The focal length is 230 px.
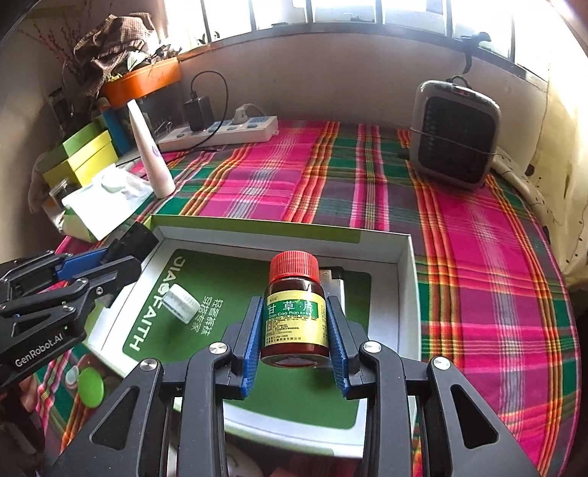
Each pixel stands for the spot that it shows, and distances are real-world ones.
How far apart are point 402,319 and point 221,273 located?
14.8 cm

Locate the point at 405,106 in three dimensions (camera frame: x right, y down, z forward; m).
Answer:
(0.221, -0.262, 0.373)

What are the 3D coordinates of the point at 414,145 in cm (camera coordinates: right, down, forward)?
(15.6, -12.2, 25.8)

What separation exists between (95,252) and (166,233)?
100 mm

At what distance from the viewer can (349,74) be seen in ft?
1.23

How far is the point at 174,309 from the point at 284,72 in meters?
0.50

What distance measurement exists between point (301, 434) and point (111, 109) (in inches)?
29.32

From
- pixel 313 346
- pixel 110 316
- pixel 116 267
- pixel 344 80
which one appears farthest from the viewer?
pixel 344 80

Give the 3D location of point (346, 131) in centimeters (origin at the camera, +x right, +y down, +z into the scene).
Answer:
(9.6, -19.7, 39.1)

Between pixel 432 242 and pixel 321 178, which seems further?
pixel 321 178

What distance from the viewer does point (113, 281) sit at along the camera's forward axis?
11.1 centimetres

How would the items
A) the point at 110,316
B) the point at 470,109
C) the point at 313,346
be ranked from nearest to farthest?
the point at 313,346 → the point at 110,316 → the point at 470,109

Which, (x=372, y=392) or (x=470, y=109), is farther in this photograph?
(x=470, y=109)

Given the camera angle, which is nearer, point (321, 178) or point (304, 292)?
point (304, 292)

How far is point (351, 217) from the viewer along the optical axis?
0.23m

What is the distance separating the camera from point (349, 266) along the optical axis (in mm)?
185

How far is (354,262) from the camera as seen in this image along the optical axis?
7.34 inches

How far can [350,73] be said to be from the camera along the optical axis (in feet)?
1.22

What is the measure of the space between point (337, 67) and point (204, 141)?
0.30 meters

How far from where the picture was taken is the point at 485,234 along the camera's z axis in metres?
0.20

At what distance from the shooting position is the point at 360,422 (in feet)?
0.35

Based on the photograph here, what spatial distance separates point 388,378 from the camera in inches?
2.35

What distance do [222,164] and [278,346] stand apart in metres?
0.31
